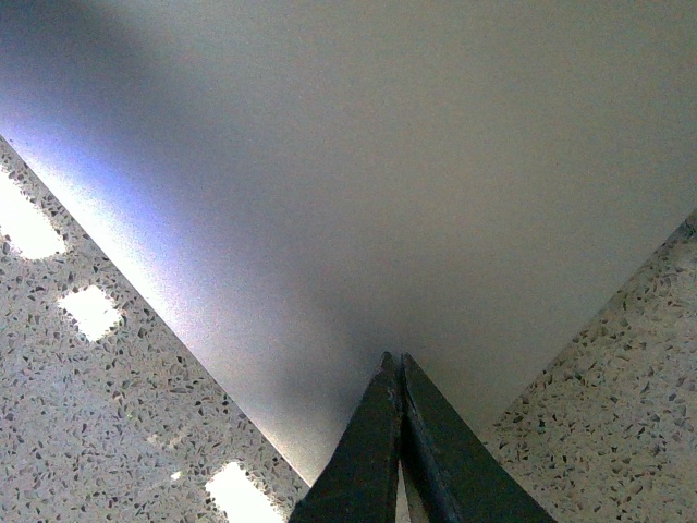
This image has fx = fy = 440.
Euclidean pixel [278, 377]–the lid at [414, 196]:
0.064 meters
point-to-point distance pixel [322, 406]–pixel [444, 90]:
0.094 meters
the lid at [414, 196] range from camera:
0.115 meters
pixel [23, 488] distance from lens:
0.150 meters
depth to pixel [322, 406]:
0.122 meters
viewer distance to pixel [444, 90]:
0.118 meters
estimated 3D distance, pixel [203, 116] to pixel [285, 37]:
0.032 meters
